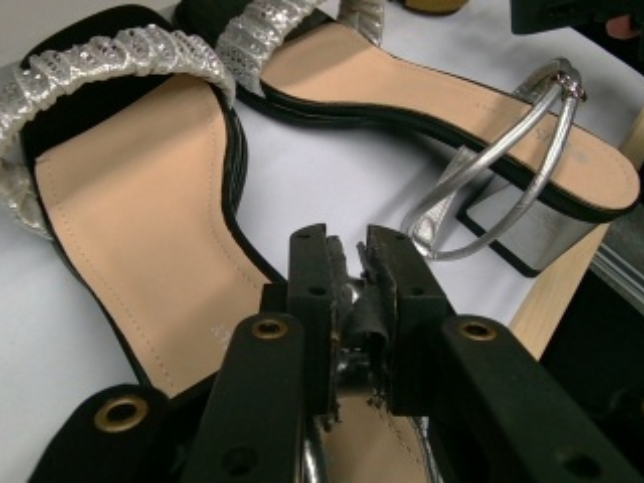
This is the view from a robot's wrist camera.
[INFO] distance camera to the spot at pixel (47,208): 14.1 cm
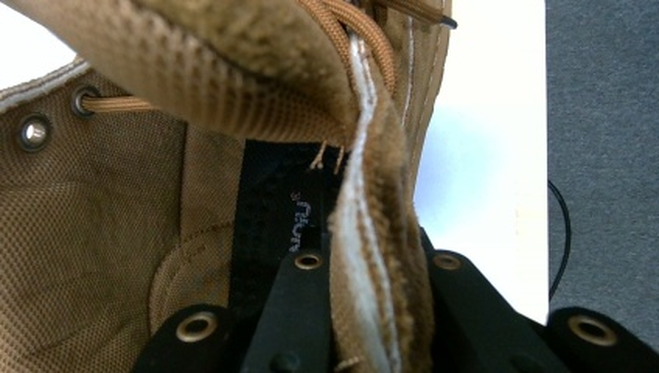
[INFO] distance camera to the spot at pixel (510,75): 33.7 cm
